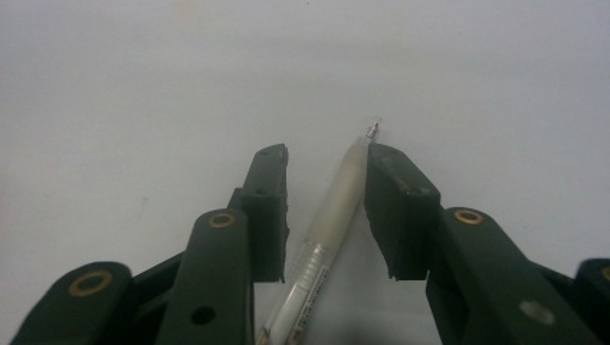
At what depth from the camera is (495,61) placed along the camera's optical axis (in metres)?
0.14

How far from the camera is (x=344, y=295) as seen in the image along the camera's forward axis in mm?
107

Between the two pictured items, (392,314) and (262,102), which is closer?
(392,314)

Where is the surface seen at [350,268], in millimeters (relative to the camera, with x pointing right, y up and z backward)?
(16, -34, -110)

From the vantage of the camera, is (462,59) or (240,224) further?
(462,59)

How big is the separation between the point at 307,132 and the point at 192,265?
83 millimetres

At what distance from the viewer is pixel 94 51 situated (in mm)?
145

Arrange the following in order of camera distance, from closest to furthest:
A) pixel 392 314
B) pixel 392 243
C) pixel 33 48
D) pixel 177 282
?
pixel 177 282 → pixel 392 243 → pixel 392 314 → pixel 33 48

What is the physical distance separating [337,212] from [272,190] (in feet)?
0.14

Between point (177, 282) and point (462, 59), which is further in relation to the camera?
point (462, 59)

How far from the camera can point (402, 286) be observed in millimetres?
108

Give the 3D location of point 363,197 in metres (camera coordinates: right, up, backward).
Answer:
(0.022, -0.010, -0.118)

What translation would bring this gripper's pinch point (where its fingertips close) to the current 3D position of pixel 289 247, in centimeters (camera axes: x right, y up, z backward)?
(-1.4, -2.1, -0.1)

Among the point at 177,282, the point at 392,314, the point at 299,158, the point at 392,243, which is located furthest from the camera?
the point at 299,158

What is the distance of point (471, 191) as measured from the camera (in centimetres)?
12.1

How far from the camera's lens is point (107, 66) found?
0.14 m

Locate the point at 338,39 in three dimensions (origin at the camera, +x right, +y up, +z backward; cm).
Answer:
(1.6, 6.3, -14.8)

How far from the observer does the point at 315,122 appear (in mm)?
132

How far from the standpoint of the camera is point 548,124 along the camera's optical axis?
132 millimetres

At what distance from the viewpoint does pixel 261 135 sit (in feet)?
0.42

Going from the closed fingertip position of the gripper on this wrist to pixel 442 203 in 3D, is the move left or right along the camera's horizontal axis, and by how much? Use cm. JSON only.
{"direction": "right", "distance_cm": 4.4}

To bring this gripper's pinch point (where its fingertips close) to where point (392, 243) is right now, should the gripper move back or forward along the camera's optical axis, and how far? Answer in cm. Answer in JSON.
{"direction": "back", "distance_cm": 3.3}

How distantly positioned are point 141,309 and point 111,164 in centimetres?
8.4

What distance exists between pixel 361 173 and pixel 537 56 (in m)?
0.11

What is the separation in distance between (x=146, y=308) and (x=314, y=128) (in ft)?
0.29

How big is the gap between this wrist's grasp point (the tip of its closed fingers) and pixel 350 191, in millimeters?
9
